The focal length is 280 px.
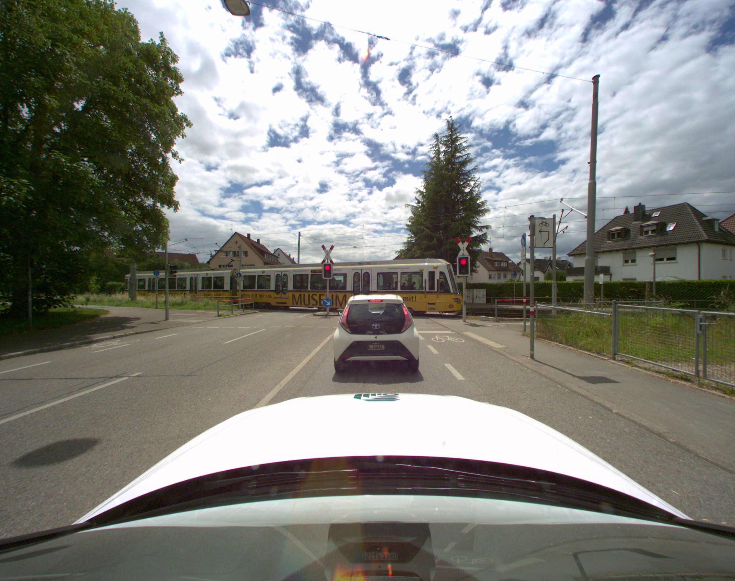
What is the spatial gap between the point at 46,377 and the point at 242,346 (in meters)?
3.57

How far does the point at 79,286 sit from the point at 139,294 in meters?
19.3

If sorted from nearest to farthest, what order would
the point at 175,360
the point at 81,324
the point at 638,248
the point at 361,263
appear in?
the point at 175,360
the point at 81,324
the point at 361,263
the point at 638,248

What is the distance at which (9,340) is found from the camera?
8510 mm

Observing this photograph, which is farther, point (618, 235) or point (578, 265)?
point (578, 265)

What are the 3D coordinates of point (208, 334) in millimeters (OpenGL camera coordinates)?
(-6085, -1678, -10178)

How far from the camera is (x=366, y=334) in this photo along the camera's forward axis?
16.6 feet

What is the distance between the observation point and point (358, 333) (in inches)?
200

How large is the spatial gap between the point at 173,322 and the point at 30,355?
6600 mm

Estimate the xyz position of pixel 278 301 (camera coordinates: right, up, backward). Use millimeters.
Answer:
(-7609, -1003, -22325)

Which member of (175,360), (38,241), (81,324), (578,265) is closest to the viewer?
(175,360)

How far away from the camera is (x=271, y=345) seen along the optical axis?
7.75 metres

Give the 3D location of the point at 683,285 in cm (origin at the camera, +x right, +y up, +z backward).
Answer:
(2315, 25, -2049)

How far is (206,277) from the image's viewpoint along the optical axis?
2605 centimetres

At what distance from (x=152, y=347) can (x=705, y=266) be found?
42.3 meters

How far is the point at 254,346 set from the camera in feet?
25.2

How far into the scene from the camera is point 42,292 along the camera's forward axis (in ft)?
42.8

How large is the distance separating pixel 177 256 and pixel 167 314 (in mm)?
72032

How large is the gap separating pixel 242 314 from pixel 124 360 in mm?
12784

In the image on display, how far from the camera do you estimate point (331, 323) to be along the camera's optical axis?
12.9 meters

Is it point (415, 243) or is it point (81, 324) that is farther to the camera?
point (415, 243)

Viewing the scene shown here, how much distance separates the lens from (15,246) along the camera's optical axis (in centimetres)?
1053
